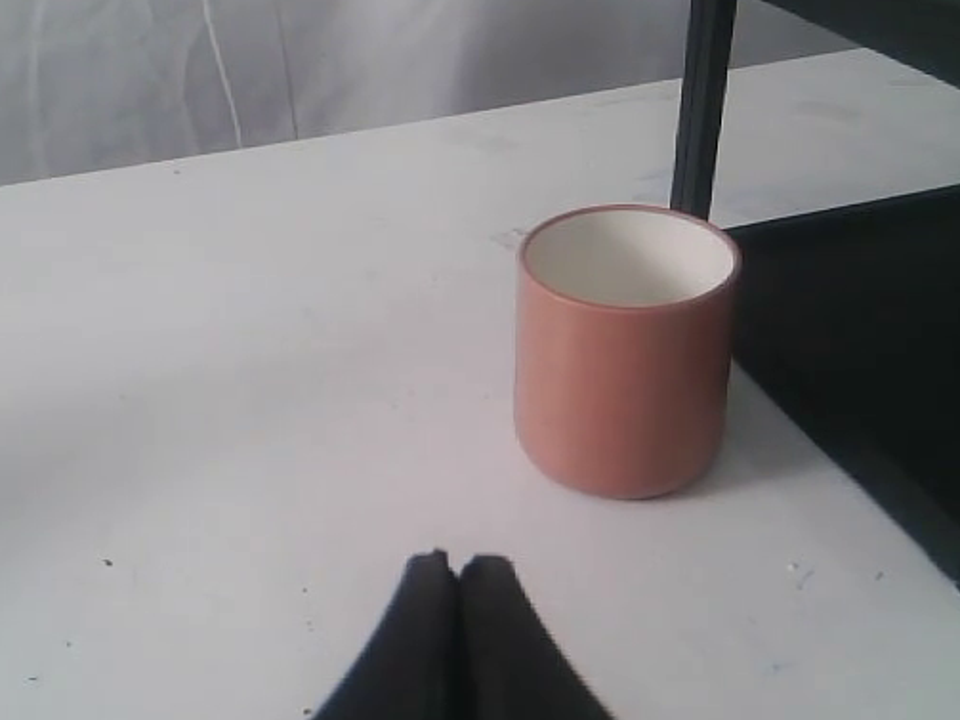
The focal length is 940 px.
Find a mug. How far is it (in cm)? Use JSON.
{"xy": [615, 432], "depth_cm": 34.5}
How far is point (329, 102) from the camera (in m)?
0.788
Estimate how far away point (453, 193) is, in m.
0.614
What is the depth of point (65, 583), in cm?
34.7
